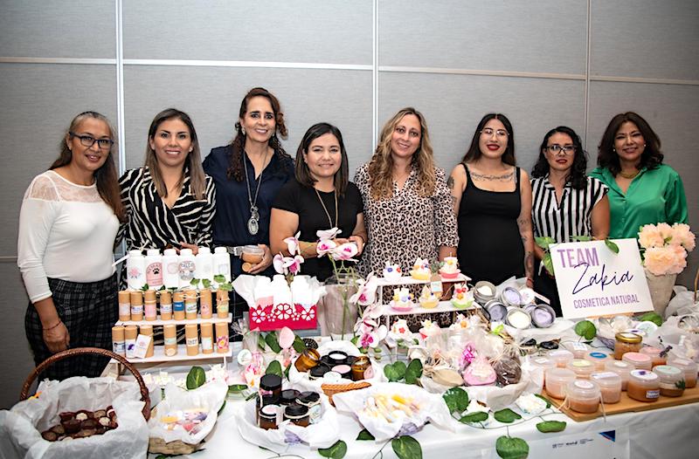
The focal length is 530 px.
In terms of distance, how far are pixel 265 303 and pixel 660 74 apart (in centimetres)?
349

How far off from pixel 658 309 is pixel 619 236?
985mm

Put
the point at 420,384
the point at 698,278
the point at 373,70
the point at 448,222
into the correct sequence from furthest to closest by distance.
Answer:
1. the point at 373,70
2. the point at 448,222
3. the point at 698,278
4. the point at 420,384

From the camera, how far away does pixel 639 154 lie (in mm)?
3240

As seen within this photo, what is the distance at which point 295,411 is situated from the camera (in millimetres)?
1444

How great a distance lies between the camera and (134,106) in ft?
10.2

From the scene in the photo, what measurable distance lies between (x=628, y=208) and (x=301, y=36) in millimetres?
2244

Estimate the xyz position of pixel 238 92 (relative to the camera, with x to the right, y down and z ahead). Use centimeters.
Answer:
(-67, -83, 320)

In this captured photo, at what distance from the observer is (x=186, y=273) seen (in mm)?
1950

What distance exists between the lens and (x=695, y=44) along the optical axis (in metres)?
3.85

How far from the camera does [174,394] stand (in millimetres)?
1553

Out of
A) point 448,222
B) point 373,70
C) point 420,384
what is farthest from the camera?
point 373,70

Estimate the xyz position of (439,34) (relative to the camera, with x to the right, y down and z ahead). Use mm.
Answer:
(589, -1271, 3436)

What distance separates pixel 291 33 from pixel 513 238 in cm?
181

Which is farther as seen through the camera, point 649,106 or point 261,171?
point 649,106

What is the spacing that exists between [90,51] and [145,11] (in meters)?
0.39

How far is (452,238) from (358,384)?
135 centimetres

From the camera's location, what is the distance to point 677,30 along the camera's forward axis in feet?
12.5

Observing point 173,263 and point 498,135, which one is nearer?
point 173,263

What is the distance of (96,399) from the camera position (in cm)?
152

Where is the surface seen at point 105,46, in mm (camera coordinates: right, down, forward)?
(-1401, -1050, 3027)

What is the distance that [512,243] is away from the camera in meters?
3.01

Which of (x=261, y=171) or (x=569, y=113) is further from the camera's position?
(x=569, y=113)
